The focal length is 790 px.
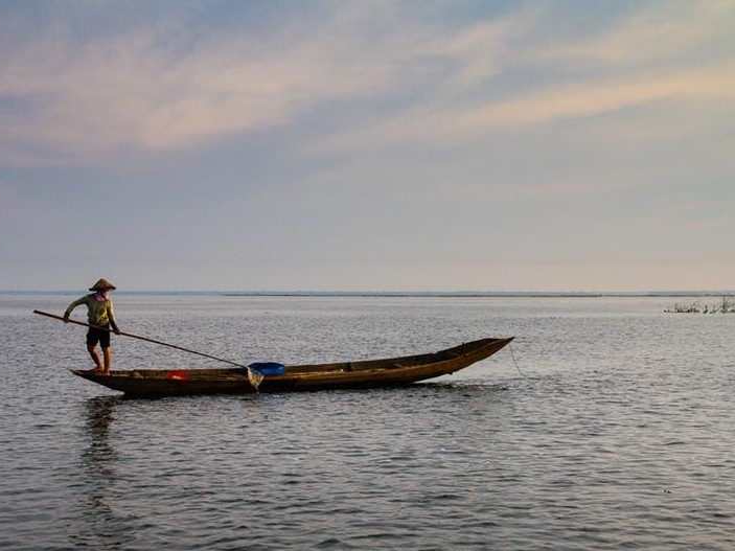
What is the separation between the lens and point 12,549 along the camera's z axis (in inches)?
392

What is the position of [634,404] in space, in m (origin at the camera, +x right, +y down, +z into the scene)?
(7.94, 3.83, 23.63)

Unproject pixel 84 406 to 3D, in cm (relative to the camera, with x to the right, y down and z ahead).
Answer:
(-822, 380, 2266)

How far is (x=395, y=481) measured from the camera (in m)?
13.6

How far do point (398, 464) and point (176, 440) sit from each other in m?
5.36

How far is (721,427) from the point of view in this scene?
19410 millimetres

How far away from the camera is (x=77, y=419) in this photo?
20.2 m

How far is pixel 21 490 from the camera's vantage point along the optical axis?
503 inches

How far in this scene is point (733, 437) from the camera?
1795cm

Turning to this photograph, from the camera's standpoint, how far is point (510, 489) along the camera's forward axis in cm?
1316

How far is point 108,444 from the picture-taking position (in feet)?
55.3

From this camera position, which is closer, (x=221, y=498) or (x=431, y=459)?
(x=221, y=498)

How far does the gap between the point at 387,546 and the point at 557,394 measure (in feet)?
55.2

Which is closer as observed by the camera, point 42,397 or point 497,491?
point 497,491

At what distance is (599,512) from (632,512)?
0.49 meters

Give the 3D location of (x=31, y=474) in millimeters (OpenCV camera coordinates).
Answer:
(-6004, 3555, 13941)

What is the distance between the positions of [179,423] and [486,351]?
43.8 feet

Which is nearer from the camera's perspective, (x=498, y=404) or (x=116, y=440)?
(x=116, y=440)

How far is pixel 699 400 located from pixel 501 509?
48.8 ft

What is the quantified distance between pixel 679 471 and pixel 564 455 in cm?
224

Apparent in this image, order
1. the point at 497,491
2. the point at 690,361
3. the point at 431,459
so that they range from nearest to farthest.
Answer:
the point at 497,491 < the point at 431,459 < the point at 690,361

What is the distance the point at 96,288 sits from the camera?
921 inches

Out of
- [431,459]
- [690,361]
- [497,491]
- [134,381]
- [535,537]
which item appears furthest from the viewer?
[690,361]
